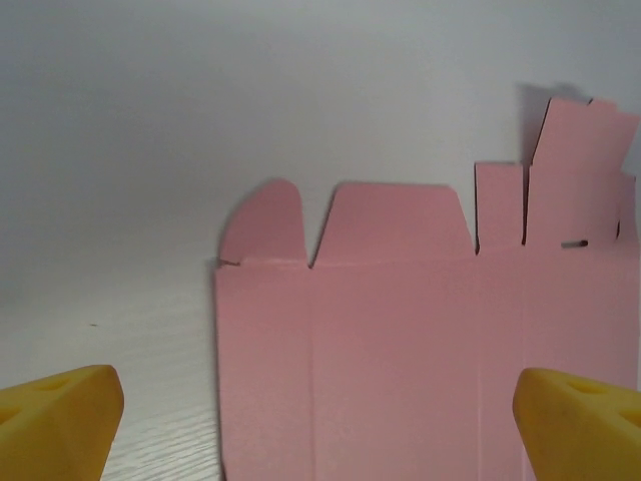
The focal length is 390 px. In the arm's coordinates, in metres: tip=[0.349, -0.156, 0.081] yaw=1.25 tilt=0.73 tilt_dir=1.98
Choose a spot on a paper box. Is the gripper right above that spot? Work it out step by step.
Paper box: pixel (373, 361)
Where the gripper would land: (226, 332)
Offset right in the picture: about 0.070 m
Offset up in the picture: about -0.022 m
Picture right, in the arm's axes = (cos(yaw), sin(yaw)) = (cos(1.25), sin(1.25)) = (0.315, 0.949)
Picture up, in the arm's axes = (-sin(yaw), cos(yaw)) = (-0.949, 0.315)
Move = offset right * picture right + offset up * picture up = 0.070 * (0.315, 0.949) + (-0.022) * (-0.949, 0.315) = (0.043, 0.060) m
Target = tip + move = (0.349, -0.156) + (0.043, 0.060) = (0.392, -0.096) m
Distance to move = sqrt(0.043^2 + 0.060^2) = 0.074 m
Lined up (within 0.02 m)? 0.074 >= 0.02, so no
